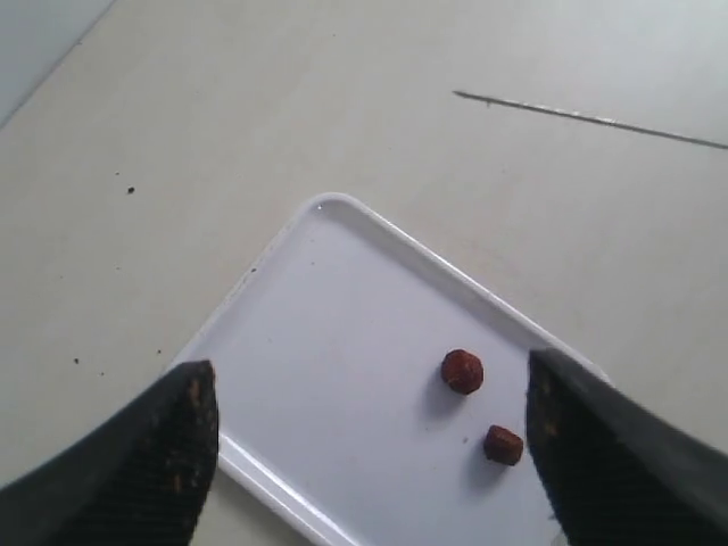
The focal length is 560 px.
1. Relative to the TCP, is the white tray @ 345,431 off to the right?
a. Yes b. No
b
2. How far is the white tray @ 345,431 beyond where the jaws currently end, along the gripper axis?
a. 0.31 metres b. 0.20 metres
b
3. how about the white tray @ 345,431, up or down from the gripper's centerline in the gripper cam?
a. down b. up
a
